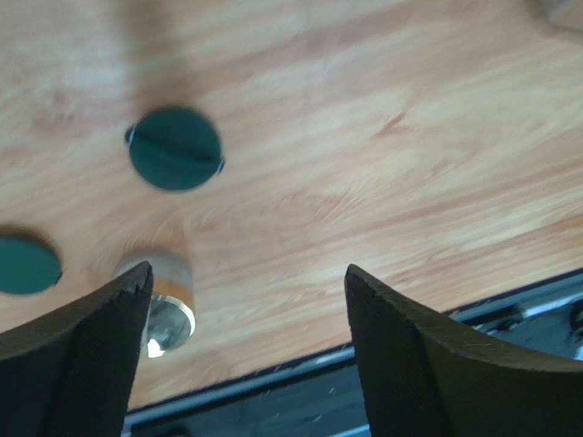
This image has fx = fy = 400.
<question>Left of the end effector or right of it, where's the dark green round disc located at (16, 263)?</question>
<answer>Left.</answer>
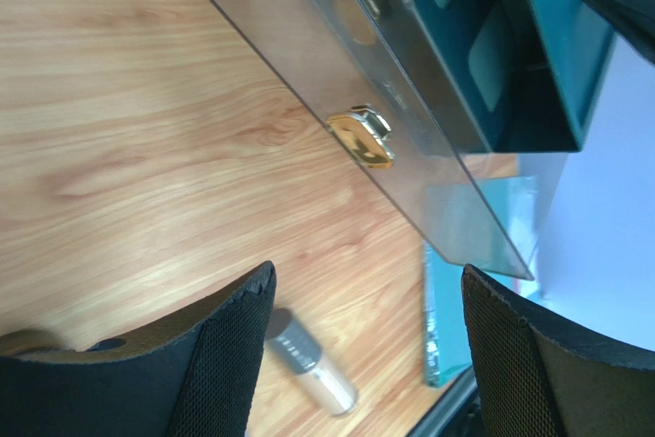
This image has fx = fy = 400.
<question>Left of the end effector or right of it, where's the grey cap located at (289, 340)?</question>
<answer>Left.</answer>
